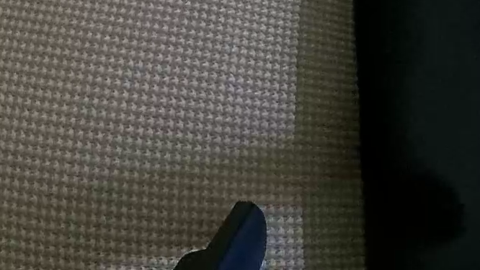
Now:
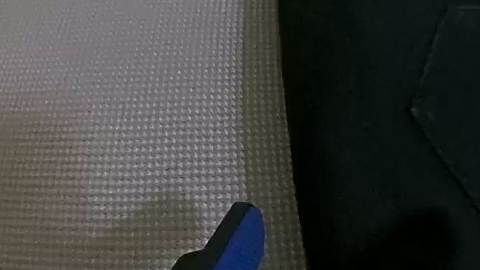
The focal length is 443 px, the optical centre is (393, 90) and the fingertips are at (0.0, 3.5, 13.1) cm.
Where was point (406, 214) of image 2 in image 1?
[464, 88]
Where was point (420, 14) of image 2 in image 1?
out of view
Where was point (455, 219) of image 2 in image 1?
out of view
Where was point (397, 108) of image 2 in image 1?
out of view
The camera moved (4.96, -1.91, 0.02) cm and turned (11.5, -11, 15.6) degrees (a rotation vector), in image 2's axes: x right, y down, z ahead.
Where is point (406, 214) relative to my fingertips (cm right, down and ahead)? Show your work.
Match in image 1: (464, 88)
Lens distortion: small
With the camera's turn undone = (464, 88) rotated by (-11.5, 11, -15.6) degrees = (565, 147)
Shift in x = 565 - 406 = 159 px
Pixels from centre = 565 - 393 = 172 px
Depth = (focal length · move right - pixels from centre · move ahead) / shift = (443 · 4.96 - 172 · 0.02) / 159 = (2197.28 - 3.44) / 159 = 2193.84 / 159 = 13.8 cm
Right of the camera = (x - centre x) · depth / focal length = (406 - 393) · 13.8 / 443 = 0.4 cm
Down from the camera = (y - centre y) · depth / focal length = (214 - 90) · 13.8 / 443 = 3.9 cm
From the fingertips = (right, down, depth) - fingertips = (0.4, 3.9, 13.8) - (0.0, 3.5, 13.1) = (0.4, 0.4, 0.7) cm
Would closing now pinch that exact spot? maybe
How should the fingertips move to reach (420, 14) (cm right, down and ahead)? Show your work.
Match in image 1: out of view, so can't triangulate
Depth ≈ 17.6 cm
Right of the camera = (x - centre x) · depth / focal length = (420 - 393) · 17.6 / 443 = 1.1 cm
Down from the camera = (y - centre y) · depth / focal length = (14 - 90) · 17.6 / 443 = -3.0 cm
From the fingertips = (right, down, depth) - fingertips = (1.1, -3.0, 17.6) - (0.0, 3.5, 13.1) = (1.1, -6.5, 4.5) cm
Would closing now pinch that exact spot? no
